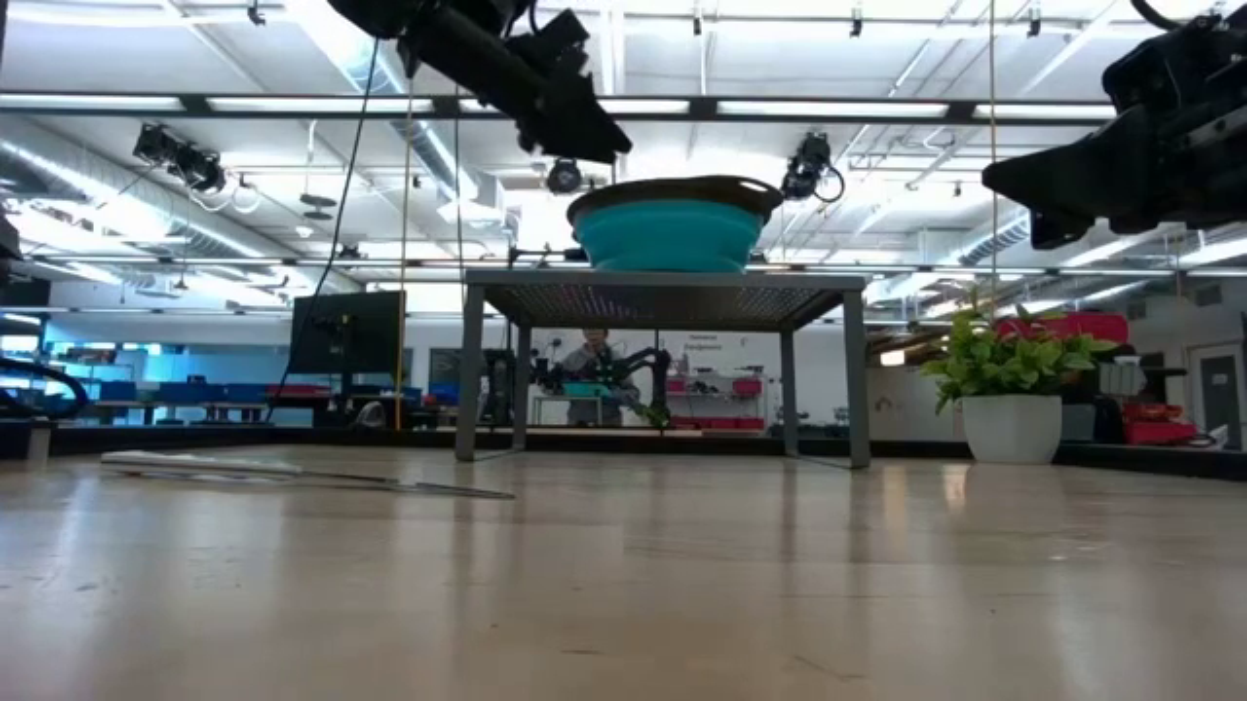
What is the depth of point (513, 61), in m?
0.580
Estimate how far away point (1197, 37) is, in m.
0.353
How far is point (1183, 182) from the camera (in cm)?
36.2
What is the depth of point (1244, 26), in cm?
34.5
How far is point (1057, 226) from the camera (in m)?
0.471
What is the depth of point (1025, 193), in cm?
38.7
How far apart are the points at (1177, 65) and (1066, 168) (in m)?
0.079
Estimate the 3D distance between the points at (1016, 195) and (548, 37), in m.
0.416
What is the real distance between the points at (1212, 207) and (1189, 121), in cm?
6.1
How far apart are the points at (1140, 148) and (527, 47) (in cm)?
47.0
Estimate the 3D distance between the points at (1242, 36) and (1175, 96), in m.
0.037
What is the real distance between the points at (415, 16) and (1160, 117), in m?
0.595
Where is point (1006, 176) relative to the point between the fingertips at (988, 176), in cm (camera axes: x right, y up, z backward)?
0.7, -0.2, 0.7
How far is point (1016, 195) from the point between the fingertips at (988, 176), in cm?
2.1
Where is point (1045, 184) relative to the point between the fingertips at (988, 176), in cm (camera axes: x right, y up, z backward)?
2.6, -0.9, 1.4
